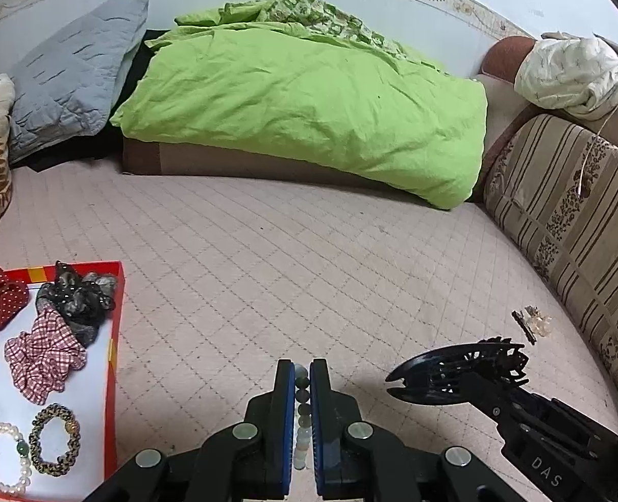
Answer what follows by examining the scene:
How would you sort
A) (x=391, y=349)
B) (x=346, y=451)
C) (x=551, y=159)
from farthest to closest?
(x=551, y=159), (x=391, y=349), (x=346, y=451)

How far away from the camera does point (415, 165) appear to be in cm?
54.9

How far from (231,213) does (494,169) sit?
64.3 cm

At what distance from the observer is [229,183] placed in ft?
1.863

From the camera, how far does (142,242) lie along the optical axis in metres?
0.391

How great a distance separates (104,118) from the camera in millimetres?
436

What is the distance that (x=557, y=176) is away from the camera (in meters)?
0.499

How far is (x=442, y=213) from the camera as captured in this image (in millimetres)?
638

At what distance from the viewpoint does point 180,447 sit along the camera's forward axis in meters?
0.201

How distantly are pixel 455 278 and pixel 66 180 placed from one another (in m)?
0.733

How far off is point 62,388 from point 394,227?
52.8 centimetres

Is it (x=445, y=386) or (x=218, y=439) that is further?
(x=445, y=386)

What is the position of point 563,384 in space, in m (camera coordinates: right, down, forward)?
(0.369, 0.176, 0.308)

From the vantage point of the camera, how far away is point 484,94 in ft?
2.080

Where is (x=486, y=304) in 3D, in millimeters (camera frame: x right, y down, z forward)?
(274, 75, 422)

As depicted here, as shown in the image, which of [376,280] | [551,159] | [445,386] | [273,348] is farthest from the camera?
[551,159]

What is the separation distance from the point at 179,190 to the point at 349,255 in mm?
320

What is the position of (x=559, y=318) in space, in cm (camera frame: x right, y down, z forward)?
(45.8, 10.6, 42.8)

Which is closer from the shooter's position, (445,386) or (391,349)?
(445,386)

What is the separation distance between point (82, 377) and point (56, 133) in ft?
1.705

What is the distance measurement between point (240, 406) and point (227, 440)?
200mm

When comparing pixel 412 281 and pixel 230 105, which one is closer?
pixel 412 281

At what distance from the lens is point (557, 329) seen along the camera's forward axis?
1.319 ft
